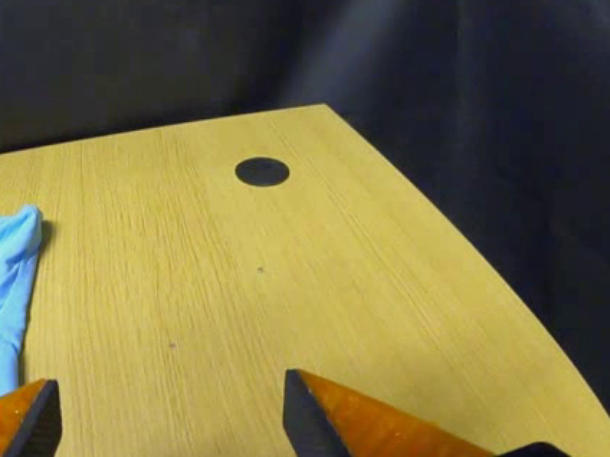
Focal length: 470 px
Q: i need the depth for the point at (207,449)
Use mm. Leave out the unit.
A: 232
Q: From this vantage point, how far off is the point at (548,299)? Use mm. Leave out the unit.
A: 765
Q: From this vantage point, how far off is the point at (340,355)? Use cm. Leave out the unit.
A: 29.5
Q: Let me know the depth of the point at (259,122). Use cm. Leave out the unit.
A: 54.0
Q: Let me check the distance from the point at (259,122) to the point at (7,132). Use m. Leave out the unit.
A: 0.303
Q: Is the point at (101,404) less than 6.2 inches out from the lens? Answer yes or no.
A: No.
